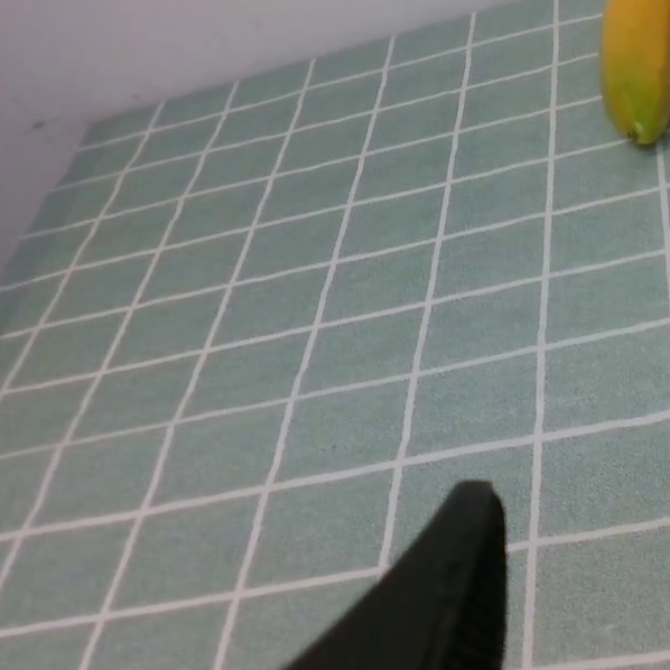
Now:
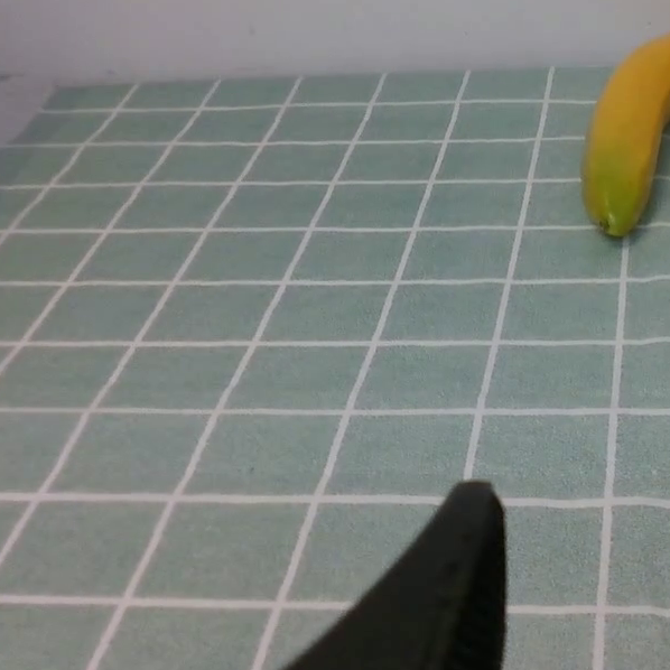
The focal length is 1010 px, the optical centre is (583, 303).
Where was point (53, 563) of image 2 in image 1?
[167, 571]
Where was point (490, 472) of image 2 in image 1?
[561, 405]
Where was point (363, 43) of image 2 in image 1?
[366, 10]
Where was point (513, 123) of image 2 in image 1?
[527, 55]
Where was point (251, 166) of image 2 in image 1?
[282, 156]
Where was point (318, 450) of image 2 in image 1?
[393, 416]
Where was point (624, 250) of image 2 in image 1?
[659, 156]
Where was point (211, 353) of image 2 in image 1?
[277, 344]
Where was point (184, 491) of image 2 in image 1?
[274, 480]
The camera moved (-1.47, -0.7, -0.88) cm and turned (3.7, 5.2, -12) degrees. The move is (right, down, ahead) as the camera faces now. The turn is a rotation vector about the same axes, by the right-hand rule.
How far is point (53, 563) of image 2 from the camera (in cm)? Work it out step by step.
Match in image 1: (167, 571)
Lens distortion: small
Without the rotation = (167, 571) rotated by (-3.7, -5.2, 12) degrees = (-10, 547)
Disparity in x = -10 - 53 = -63 px
Pixels from centre = -10 - 583 = -593 px
Depth = (focal length * move right - pixels from centre * move ahead) / disparity = (1010 * (-1.47) - (-593) * (-0.88)) / (-63) = (-1484.7 - 521.84) / (-63) = -2006.54 / (-63) = 31.8 cm
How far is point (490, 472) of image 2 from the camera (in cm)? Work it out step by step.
Match in image 1: (561, 405)
Lens distortion: small
Without the rotation = (561, 405) rotated by (-3.7, -5.2, 12) degrees = (441, 455)
Disparity in x = 441 - 490 = -49 px
Pixels from centre = 441 - 583 = -142 px
Depth = (focal length * move right - pixels from centre * move ahead) / disparity = (1010 * (-1.47) - (-142) * (-0.88)) / (-49) = (-1484.7 - 124.96) / (-49) = -1609.66 / (-49) = 32.9 cm
